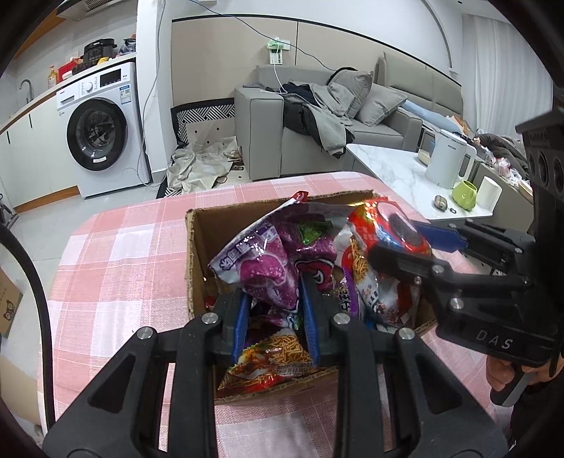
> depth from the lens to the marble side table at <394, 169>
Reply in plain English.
Relative to the camera, the marble side table at <394, 169> sits at a depth of 104.4 centimetres.
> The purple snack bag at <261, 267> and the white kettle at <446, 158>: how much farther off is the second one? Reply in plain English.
The range offset of the white kettle at <446, 158> beyond the purple snack bag at <261, 267> is 74.5 centimetres.
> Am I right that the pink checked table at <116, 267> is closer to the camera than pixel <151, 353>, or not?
no
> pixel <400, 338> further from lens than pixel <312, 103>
no
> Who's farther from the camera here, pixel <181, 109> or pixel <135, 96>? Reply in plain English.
When pixel <181, 109> and pixel <135, 96> are compared by camera distance, the farther is pixel <181, 109>.
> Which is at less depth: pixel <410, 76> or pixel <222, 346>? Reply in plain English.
Between pixel <410, 76> and pixel <222, 346>, the one closer to the camera is pixel <222, 346>.
